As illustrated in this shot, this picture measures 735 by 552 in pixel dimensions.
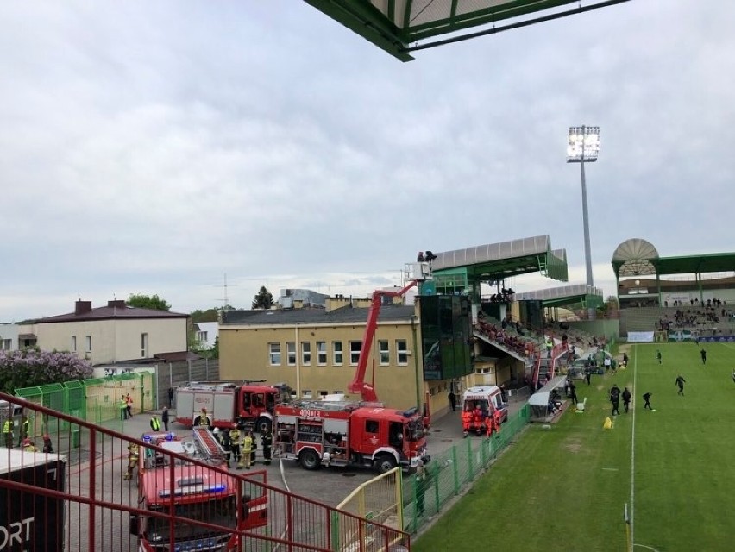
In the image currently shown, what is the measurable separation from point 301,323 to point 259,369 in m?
4.25

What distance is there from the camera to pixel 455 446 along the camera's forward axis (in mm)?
16844

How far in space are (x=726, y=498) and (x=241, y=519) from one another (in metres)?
13.8

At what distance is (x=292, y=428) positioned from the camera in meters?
21.4

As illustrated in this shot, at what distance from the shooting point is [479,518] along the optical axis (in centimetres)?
1477

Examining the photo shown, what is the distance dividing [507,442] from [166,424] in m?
16.3

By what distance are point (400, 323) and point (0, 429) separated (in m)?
19.0

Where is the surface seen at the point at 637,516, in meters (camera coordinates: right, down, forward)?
(7.12, 6.32, 14.67)

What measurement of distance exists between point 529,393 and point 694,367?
18.4 metres

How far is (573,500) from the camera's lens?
16.0 meters

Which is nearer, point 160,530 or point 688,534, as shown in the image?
point 160,530

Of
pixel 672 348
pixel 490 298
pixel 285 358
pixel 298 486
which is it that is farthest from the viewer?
pixel 672 348

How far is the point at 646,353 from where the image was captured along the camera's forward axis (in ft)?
213

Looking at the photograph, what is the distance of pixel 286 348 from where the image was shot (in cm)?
3397

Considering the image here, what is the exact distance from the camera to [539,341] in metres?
47.7

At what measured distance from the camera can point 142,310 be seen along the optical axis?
148 feet

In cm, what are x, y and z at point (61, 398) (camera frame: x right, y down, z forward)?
(-1557, 622, 2839)

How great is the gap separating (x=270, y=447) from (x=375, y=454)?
4703mm

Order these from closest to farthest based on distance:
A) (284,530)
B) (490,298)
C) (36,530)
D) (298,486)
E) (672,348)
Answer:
1. (36,530)
2. (284,530)
3. (298,486)
4. (490,298)
5. (672,348)

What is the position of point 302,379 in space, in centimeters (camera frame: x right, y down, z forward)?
(-390, 617, 3334)

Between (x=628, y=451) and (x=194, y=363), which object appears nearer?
(x=628, y=451)

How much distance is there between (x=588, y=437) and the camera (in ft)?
79.3

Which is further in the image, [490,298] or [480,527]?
[490,298]
